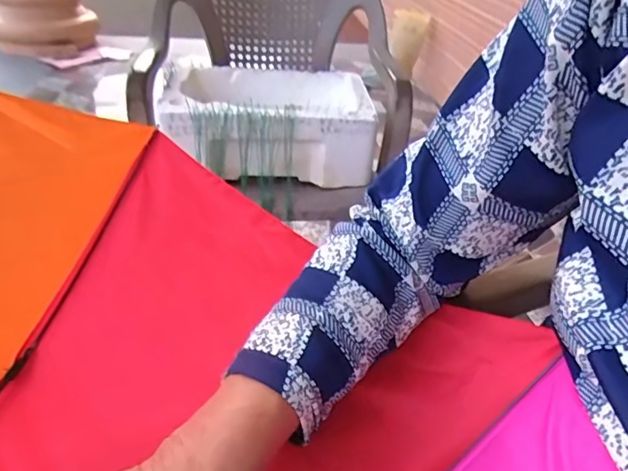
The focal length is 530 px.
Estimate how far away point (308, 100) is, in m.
0.955
